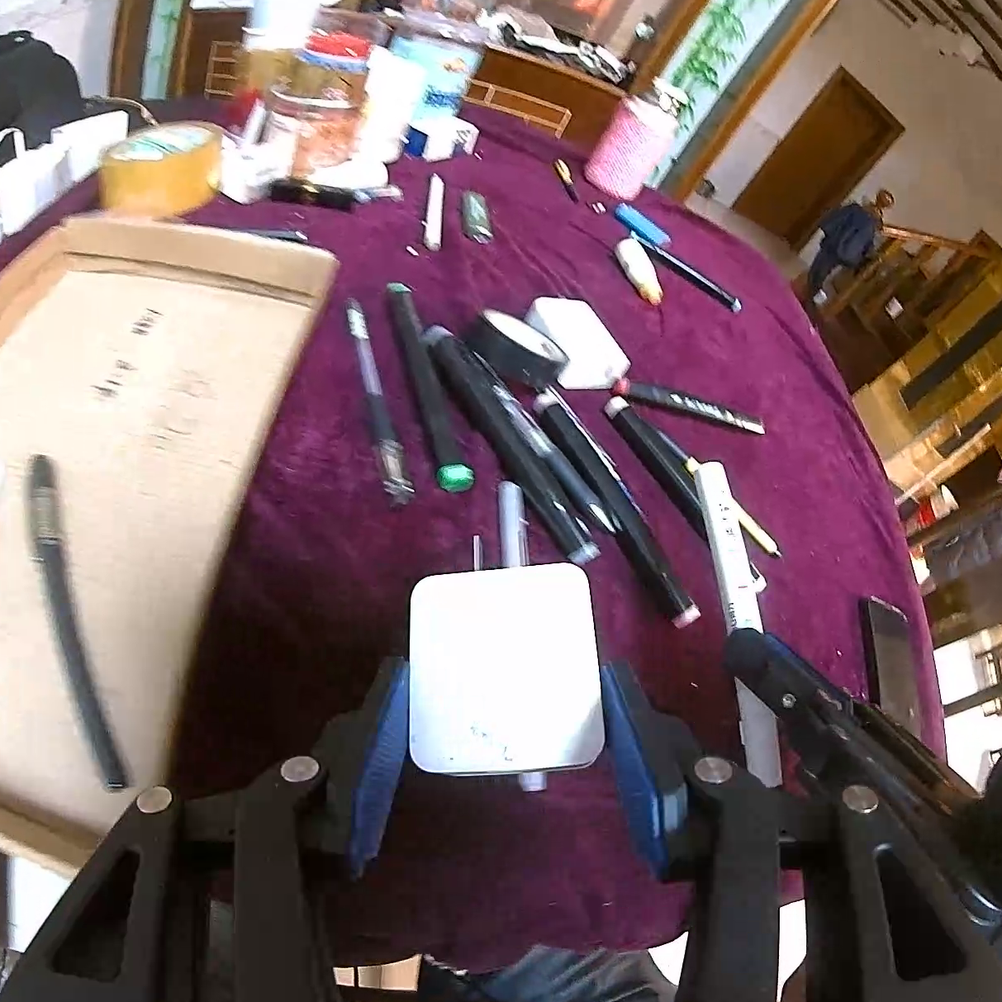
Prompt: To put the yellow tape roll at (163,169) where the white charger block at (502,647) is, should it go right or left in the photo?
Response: right

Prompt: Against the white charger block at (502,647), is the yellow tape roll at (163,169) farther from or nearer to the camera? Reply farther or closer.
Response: farther

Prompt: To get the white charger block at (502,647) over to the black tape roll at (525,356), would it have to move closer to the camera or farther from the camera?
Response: farther

